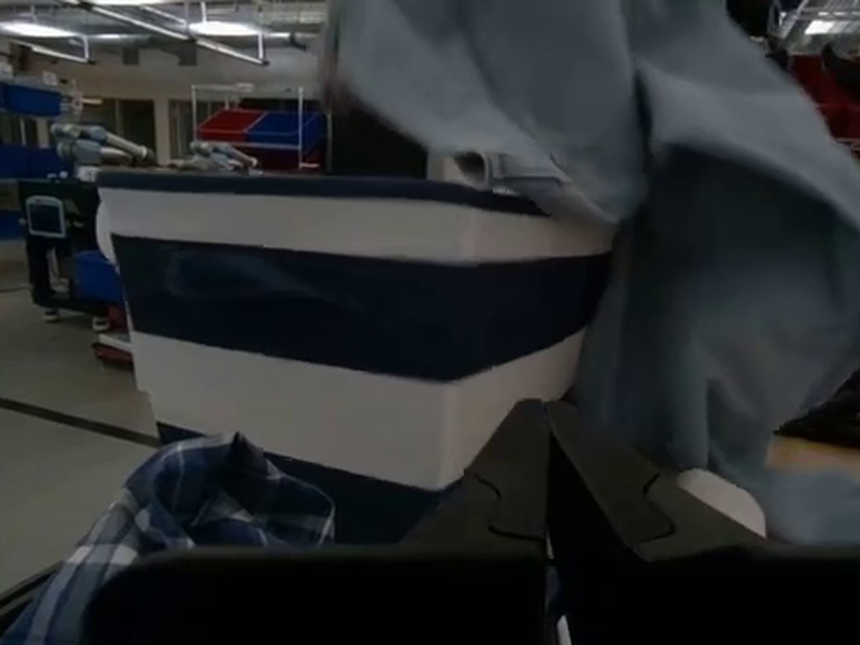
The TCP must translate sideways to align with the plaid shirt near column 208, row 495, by four inches left.
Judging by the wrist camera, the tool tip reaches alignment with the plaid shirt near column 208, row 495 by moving down.
